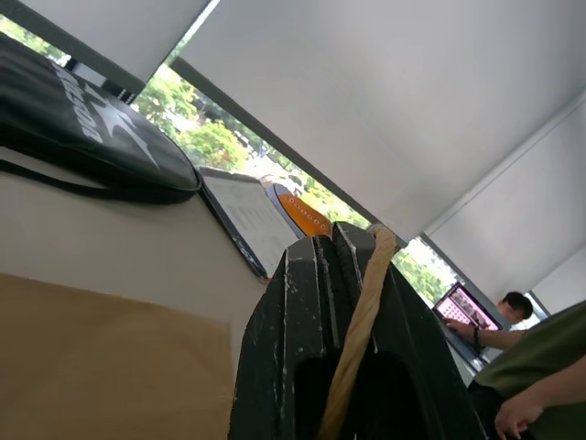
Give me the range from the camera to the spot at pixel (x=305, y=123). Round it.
Around 94 cm.
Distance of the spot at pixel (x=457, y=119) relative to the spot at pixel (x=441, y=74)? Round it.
Around 19 cm.
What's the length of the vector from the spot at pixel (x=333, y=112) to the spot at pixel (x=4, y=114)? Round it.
Around 75 cm.
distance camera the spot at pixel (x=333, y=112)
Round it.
Around 95 cm.
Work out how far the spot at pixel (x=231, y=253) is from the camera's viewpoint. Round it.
Around 50 cm.
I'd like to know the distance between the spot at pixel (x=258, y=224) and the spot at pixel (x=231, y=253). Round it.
Around 10 cm.
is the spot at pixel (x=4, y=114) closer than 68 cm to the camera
Yes.
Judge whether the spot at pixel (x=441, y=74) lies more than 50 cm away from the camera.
Yes.
